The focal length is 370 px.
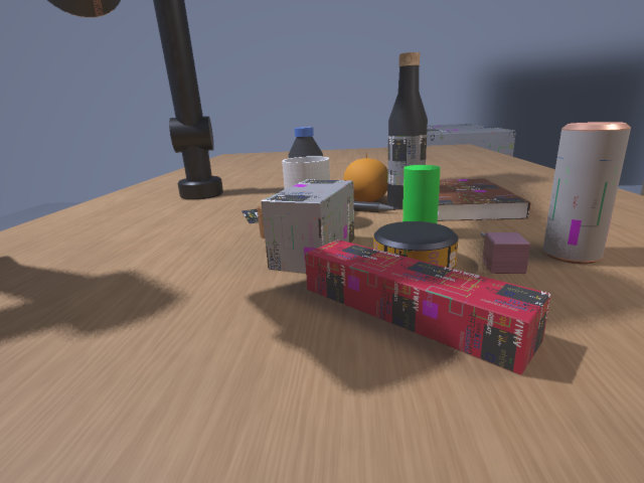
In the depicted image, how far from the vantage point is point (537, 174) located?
32.77 inches

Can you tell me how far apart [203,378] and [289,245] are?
170 millimetres

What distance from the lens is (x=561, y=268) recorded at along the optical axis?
368 mm

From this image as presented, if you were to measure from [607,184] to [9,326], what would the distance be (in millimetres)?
540

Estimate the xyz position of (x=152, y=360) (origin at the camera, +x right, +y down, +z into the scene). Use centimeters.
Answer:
(-11.8, 8.3, 25.8)

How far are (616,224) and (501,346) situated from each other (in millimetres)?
380

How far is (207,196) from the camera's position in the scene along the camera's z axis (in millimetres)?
753

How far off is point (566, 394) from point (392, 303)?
117mm

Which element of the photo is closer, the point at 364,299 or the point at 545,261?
the point at 364,299

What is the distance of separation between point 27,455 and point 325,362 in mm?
165

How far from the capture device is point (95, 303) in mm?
344

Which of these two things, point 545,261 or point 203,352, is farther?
point 545,261

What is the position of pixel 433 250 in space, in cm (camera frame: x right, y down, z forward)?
(10.4, 0.8, 34.8)

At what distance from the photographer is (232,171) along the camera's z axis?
3.622ft

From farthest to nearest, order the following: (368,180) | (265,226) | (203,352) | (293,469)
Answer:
(368,180) > (265,226) > (203,352) > (293,469)

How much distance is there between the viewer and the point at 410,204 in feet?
1.504

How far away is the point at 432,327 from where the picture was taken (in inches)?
10.32

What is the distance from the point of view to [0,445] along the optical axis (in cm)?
19.6

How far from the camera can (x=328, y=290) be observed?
32.8cm

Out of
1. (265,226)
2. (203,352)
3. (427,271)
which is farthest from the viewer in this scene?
(265,226)

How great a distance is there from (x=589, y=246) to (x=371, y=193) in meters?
0.330

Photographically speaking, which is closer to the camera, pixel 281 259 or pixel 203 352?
pixel 203 352

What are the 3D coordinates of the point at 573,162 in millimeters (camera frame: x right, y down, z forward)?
(236, -74, 350)
